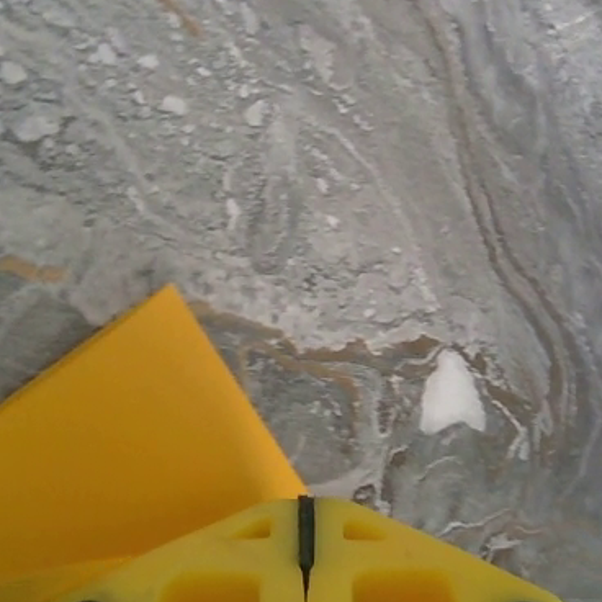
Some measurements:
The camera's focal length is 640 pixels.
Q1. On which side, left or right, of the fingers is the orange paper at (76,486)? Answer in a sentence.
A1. The side of the gripper that the orange paper at (76,486) is on is the left.

